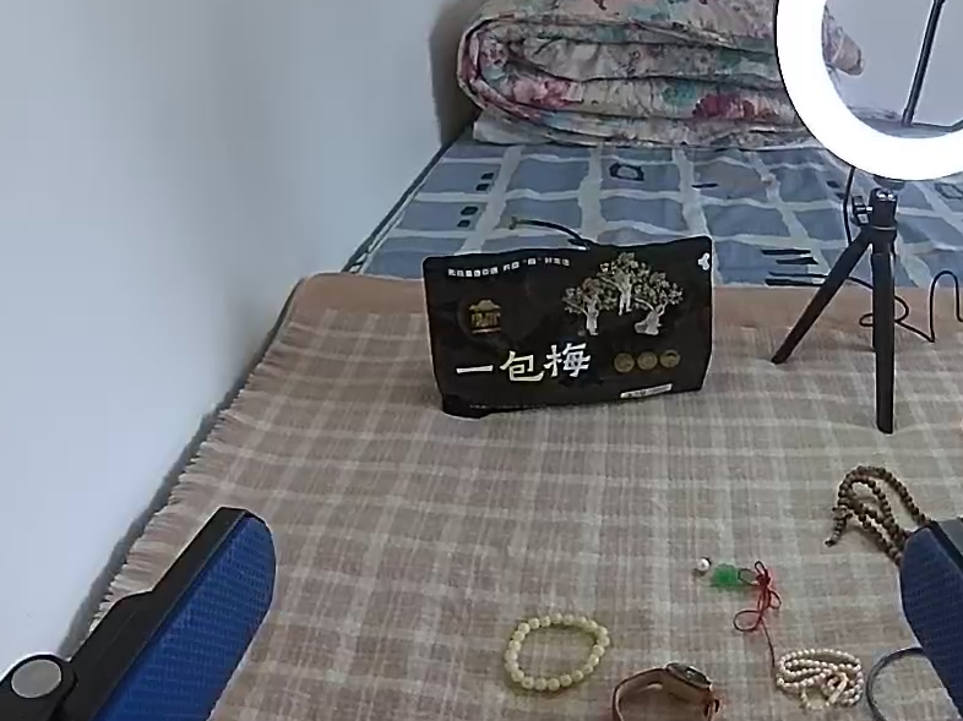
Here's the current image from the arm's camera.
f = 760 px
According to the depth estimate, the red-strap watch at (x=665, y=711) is 38.6 cm from the camera.
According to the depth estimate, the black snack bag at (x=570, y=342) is 62.6 cm from the camera.
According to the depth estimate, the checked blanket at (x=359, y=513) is 52.3 cm from the camera.
